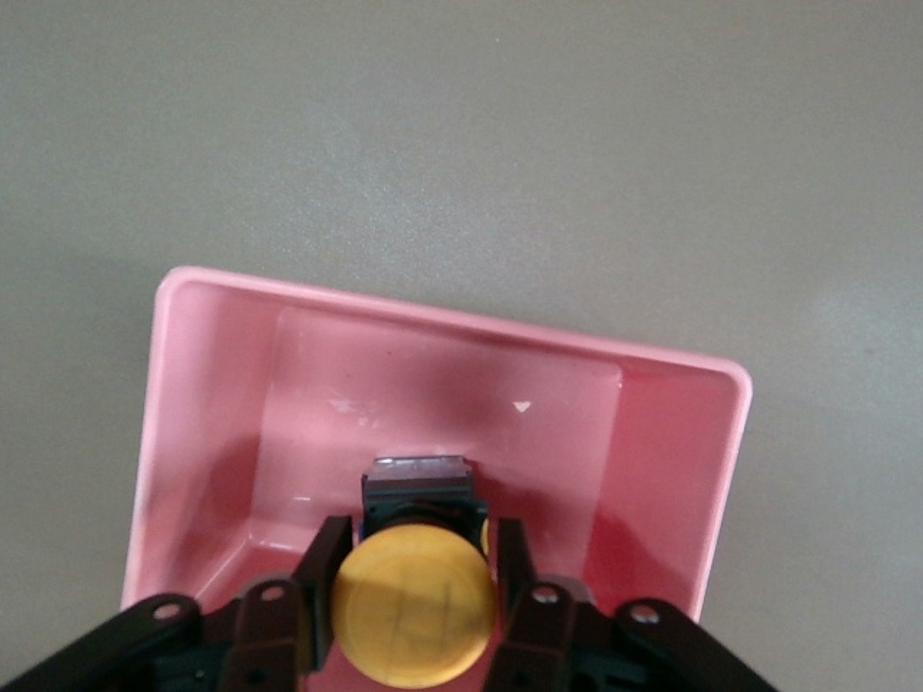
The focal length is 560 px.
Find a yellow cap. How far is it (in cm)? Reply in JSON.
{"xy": [414, 587], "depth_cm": 12.8}
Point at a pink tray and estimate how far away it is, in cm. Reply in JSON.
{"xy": [603, 440], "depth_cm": 20.9}
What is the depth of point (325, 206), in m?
0.20
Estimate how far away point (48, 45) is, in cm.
18.8
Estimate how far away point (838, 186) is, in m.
0.20
